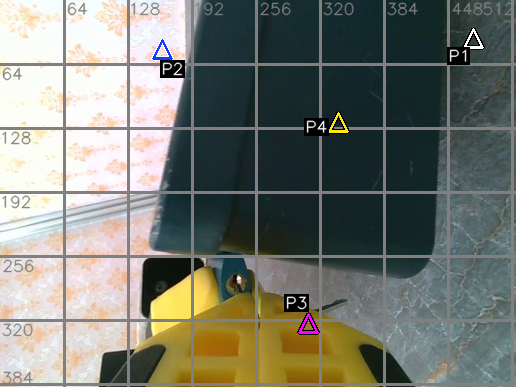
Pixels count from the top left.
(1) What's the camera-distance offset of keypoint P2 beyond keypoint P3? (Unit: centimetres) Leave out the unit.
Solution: 45.4
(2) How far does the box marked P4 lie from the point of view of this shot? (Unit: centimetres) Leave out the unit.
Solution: 8.2
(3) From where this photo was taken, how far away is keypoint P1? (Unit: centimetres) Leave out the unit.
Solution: 11.0
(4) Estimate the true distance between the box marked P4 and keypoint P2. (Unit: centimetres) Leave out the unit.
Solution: 52.9
